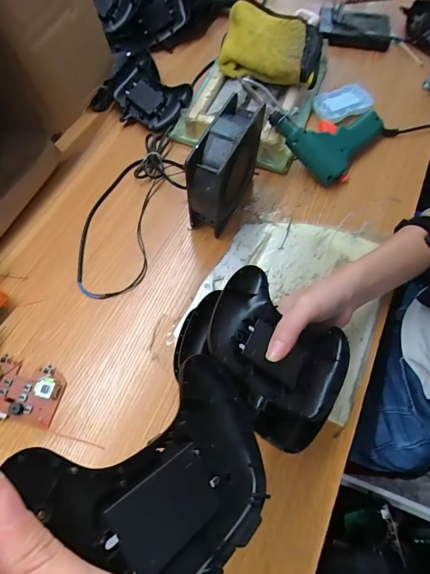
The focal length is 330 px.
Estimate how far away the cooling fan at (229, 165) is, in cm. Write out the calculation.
Opposite edges: (242, 108), (194, 228)
Real size parallel to the image plane: about 15.6 cm
Apparent size = sqrt((242 - 194)^2 + (228 - 108)^2) = 129 px
Depth = focal length * real size / apparent size = 330 * 15.6 / 129 = 39.9 cm
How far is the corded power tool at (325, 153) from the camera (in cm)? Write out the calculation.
Opposite edges: (275, 129), (397, 130)
Real size parallel to the image plane: about 17.5 cm
Apparent size = sqrt((397 - 275)^2 + (130 - 129)^2) = 122 px
Depth = focal length * real size / apparent size = 330 * 17.5 / 122 = 47.3 cm
